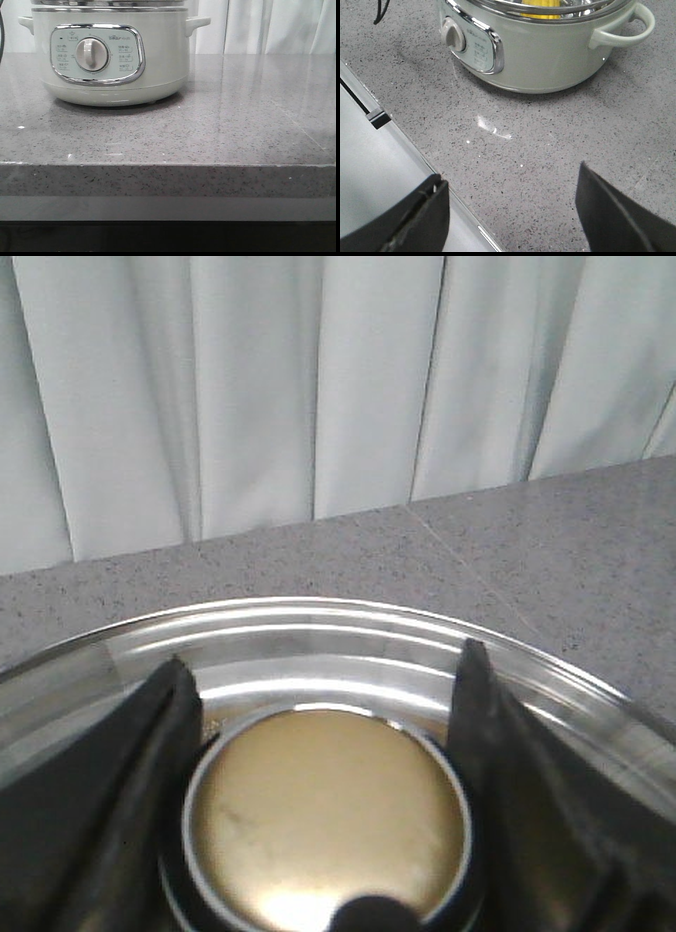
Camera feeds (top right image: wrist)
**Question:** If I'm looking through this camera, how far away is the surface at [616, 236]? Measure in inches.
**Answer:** 3.1 inches

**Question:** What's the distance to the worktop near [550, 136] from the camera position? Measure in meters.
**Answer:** 0.333 meters

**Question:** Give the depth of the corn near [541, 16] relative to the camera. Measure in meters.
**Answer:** 0.244 meters

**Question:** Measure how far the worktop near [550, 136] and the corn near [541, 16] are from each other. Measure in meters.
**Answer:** 0.150 meters

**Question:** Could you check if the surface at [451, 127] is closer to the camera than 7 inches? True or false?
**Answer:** False

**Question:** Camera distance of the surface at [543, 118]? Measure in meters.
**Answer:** 0.346 meters

